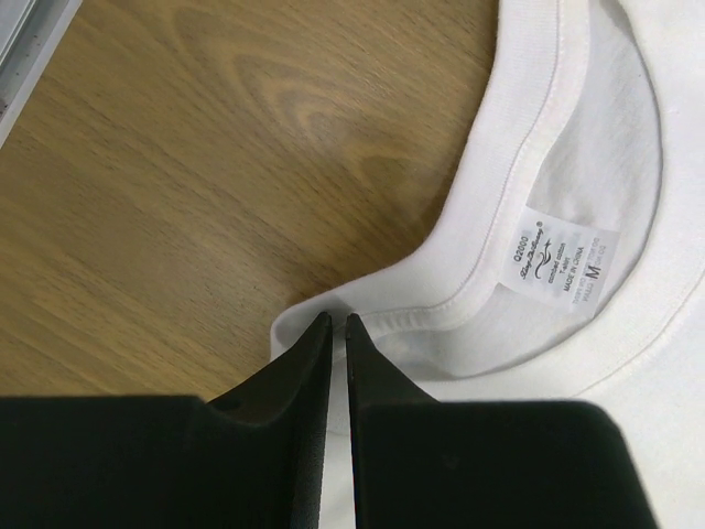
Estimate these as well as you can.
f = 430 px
Tell me the distance from the viewpoint to the collar at <519, 165>. Use a full sentence.
Answer: The camera is separated from the collar at <519, 165> by 13.9 cm.
The spot at <73, 214> is it farther from camera than the spot at <407, 389>? Write 1 for yes and 0 for no.
Answer: 1
Depth-wise, the spot at <641, 129> or the spot at <546, 492>: which comes first? Use a full sentence.
Answer: Between the spot at <641, 129> and the spot at <546, 492>, the one that comes first in depth is the spot at <546, 492>.
Let me know the depth of the spot at <318, 131>. Use a full sentence.
Answer: The spot at <318, 131> is at a depth of 13.9 cm.
Could you estimate how far the spot at <167, 411> is from the camera? Use a full sentence.
Answer: In camera coordinates, the spot at <167, 411> has a depth of 3.6 cm.
11 cm — is the spot at <4, 335> closer than that to the camera? Write 1 for yes and 0 for no.
Answer: 0
